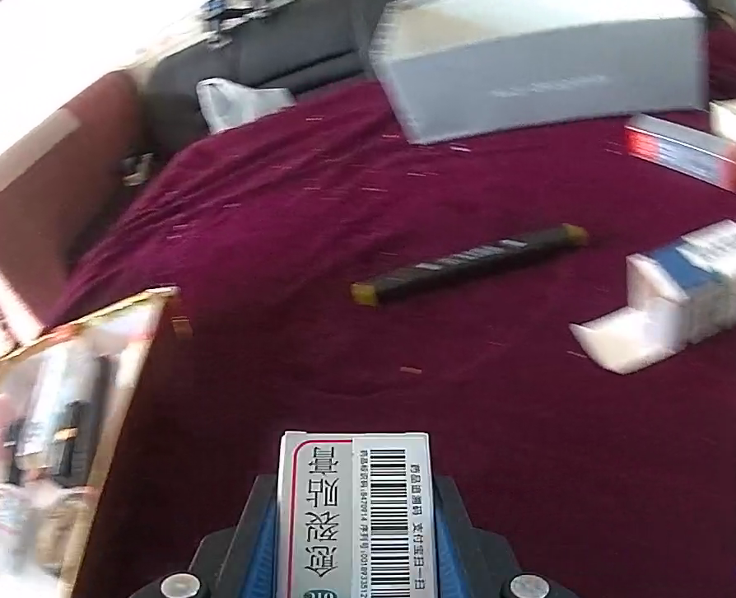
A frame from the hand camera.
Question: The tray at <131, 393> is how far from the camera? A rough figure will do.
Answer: Its depth is about 29 centimetres.

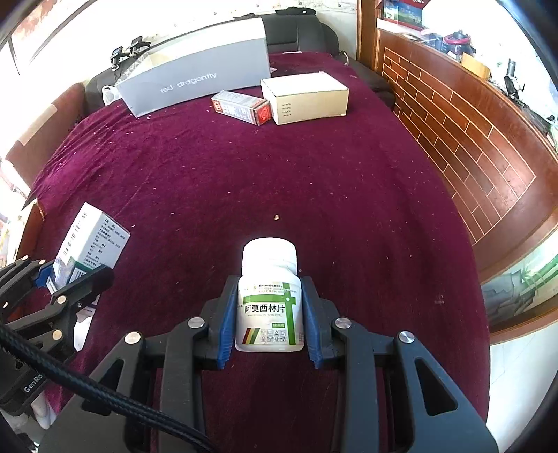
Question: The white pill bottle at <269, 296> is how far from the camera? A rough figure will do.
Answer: Its depth is about 9 centimetres.

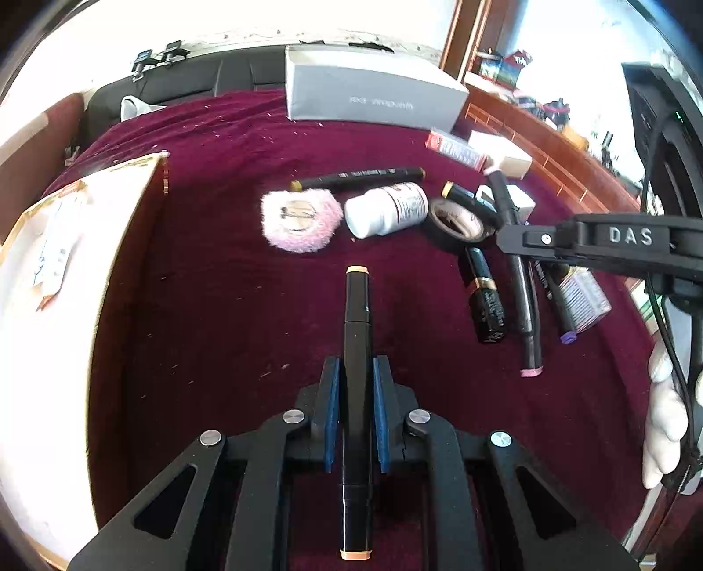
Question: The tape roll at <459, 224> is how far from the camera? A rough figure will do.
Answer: Its depth is about 22 centimetres.

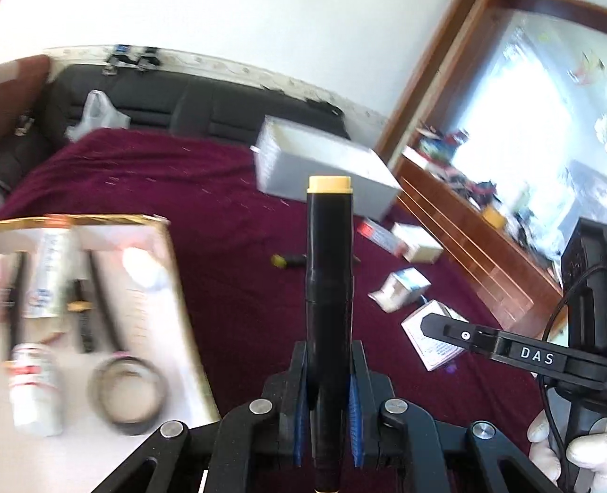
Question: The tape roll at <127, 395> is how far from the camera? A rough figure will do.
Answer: Its depth is about 17 centimetres.

